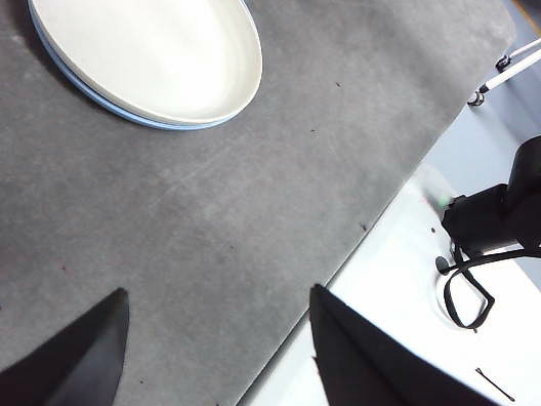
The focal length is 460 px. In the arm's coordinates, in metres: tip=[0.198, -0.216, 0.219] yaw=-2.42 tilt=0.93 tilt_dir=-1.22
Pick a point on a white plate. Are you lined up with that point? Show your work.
White plate: at (141, 30)
Spot straight below the gripper: (79, 378)
Gap right in the image ≈ 0.012 m
Gap up in the image ≈ 0.274 m
Image right, in the arm's axes = (cos(yaw), sin(yaw)) = (cos(-2.42), sin(-2.42)) = (-0.751, -0.661)
Image up, in the arm's axes = (-sin(yaw), cos(yaw)) = (0.661, -0.751)
Move = gap right × image right + gap up × image up = 0.012 × (-0.751, -0.661) + 0.274 × (0.661, -0.751) = (0.172, -0.214) m
Goal = tip + move = (0.198, -0.216) + (0.172, -0.214) = (0.370, -0.430) m
Distance to move = √(0.172² + (-0.214)²) = 0.275 m
Lined up (within 0.02 m)? 0.275 ≥ 0.02, so no
